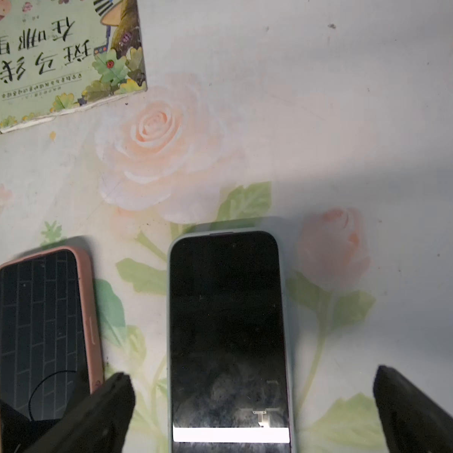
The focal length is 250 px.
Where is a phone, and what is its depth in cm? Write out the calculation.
Pixel: (229, 375)
Edges: (168, 345), (285, 340)
Size in pixels = √((285 − 168)² + (345 − 340)²) = 117 px
True size ≈ 7.2 cm
Depth = focal length × true size / size in pixels = 250 × 7.2 / 117 = 15.4 cm
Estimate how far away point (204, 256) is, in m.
0.164
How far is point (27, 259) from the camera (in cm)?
18.3
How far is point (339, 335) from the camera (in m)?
0.150
